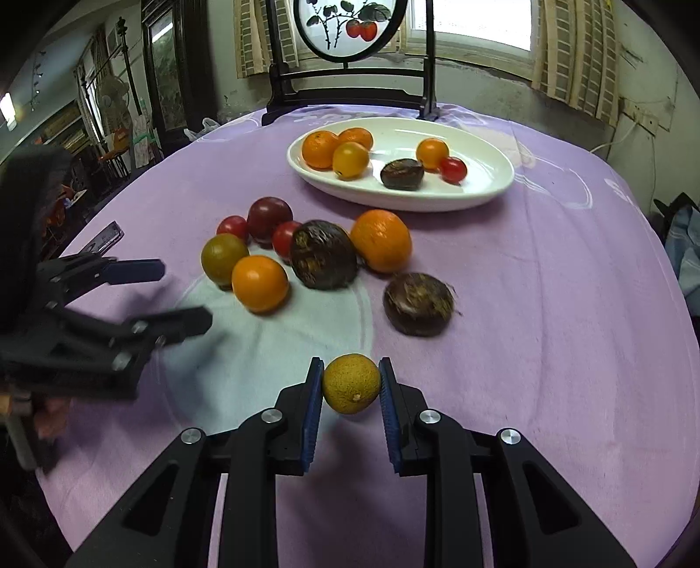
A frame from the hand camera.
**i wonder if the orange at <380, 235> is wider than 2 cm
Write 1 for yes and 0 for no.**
1

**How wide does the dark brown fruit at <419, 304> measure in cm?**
4.1

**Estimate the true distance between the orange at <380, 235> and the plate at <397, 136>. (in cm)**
26.5

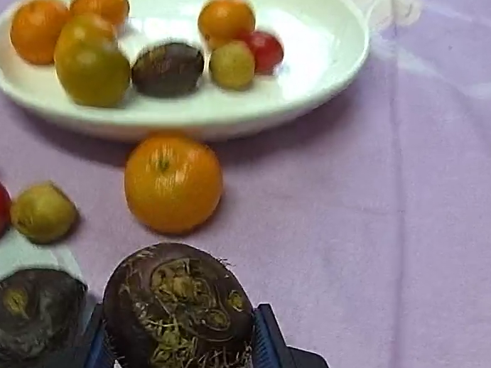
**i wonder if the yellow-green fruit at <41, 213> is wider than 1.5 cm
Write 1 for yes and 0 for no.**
1

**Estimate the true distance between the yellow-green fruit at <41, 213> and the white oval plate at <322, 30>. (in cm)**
23.2

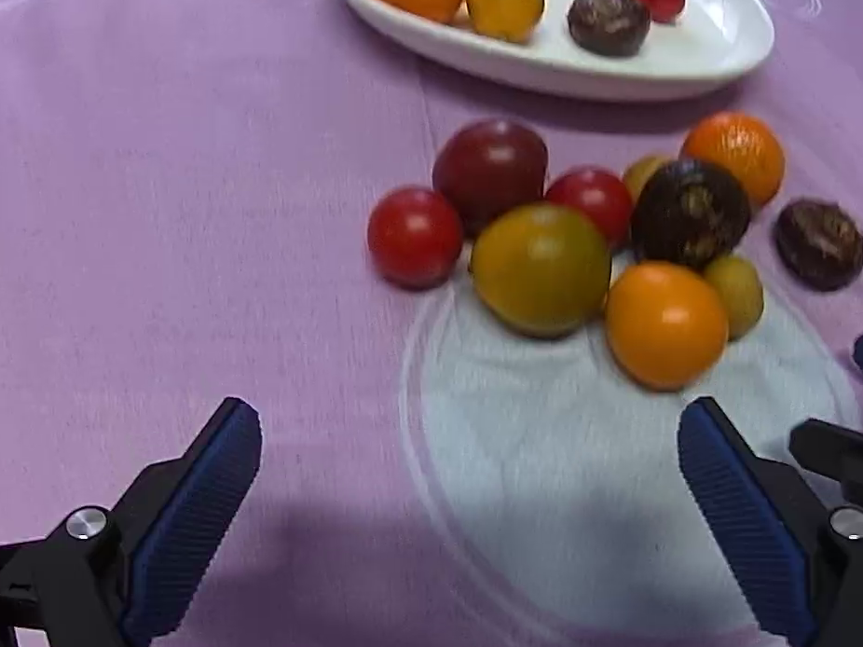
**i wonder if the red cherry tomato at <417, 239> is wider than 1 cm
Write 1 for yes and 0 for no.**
1

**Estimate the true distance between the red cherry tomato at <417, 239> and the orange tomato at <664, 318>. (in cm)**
7.6

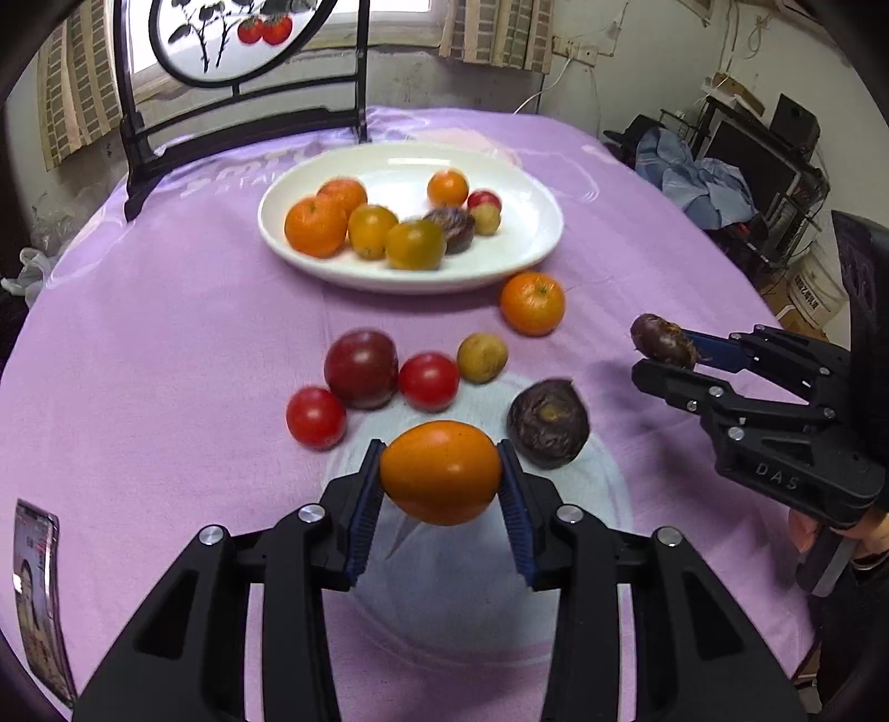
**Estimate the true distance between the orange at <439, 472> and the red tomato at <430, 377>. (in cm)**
7.7

